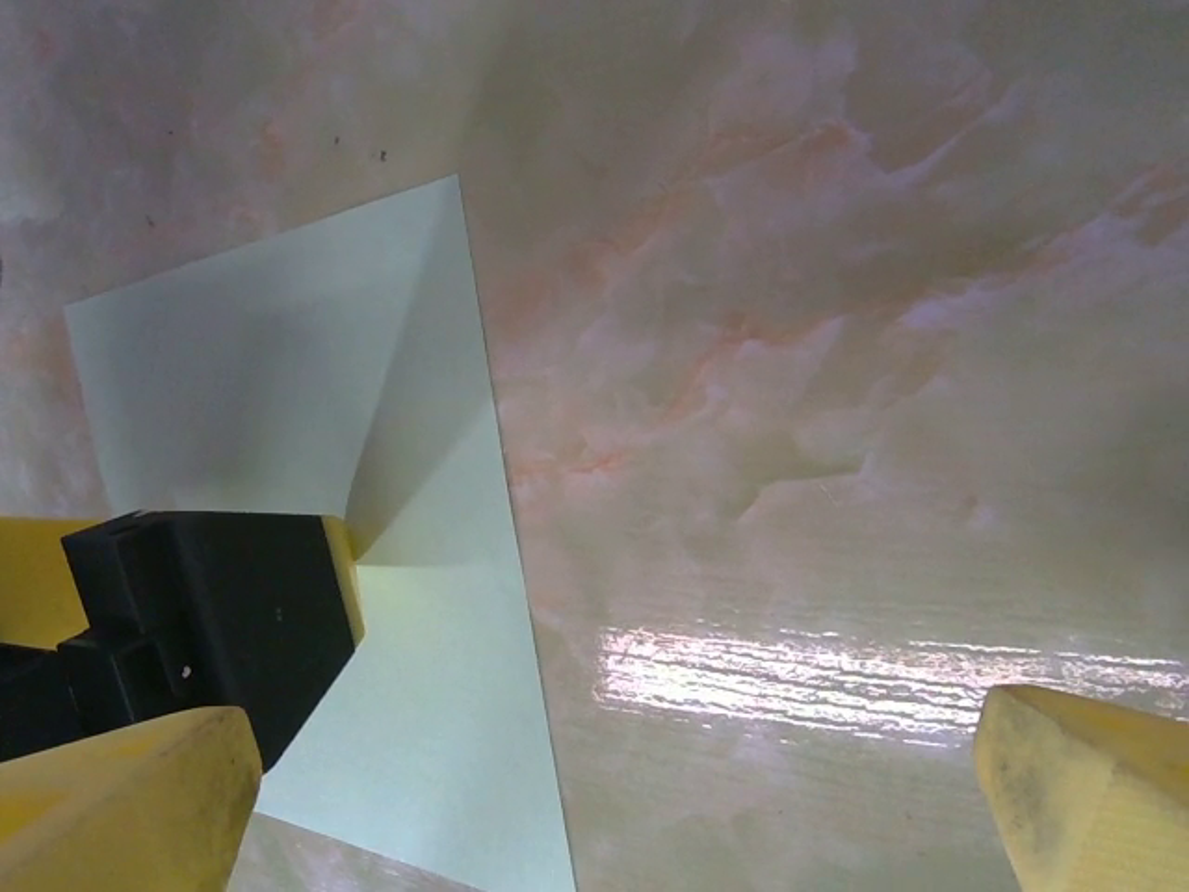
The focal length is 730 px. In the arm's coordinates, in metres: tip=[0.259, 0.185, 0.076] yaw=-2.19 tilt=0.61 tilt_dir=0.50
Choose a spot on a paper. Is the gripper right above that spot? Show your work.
Paper: at (300, 370)
Going straight down, the gripper lands at: (779, 574)
Offset right in the image ≈ -0.141 m
Offset up in the image ≈ 0.039 m
Image right, in the arm's axes = (cos(yaw), sin(yaw)) = (cos(-2.19), sin(-2.19)) = (-0.580, -0.814)
Image up, in the arm's axes = (-sin(yaw), cos(yaw)) = (0.814, -0.580)
Move = offset right × image right + offset up × image up = -0.141 × (-0.580, -0.814) + 0.039 × (0.814, -0.580) = (0.114, 0.092) m
Goal = tip + move = (0.259, 0.185) + (0.114, 0.092) = (0.373, 0.277) m
Distance to move = √(0.114² + 0.092²) = 0.146 m
Lined up (within 0.02 m)? 0.146 ≥ 0.02, so no
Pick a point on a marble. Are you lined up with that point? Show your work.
Marble: at (831, 268)
Going straight down, the gripper lands at: (779, 574)
Offset right in the image ≈ 0.009 m
Offset up in the image ≈ 0.060 m
Image right, in the arm's axes = (cos(yaw), sin(yaw)) = (cos(-2.19), sin(-2.19)) = (-0.580, -0.814)
Image up, in the arm's axes = (-sin(yaw), cos(yaw)) = (0.814, -0.580)
Move = offset right × image right + offset up × image up = 0.009 × (-0.580, -0.814) + 0.060 × (0.814, -0.580) = (0.044, -0.042) m
Goal = tip + move = (0.259, 0.185) + (0.044, -0.042) = (0.303, 0.143) m
Distance to move = √(0.044² + (-0.042)²) = 0.061 m
Lined up (within 0.02 m)? 0.061 ≥ 0.02, so no
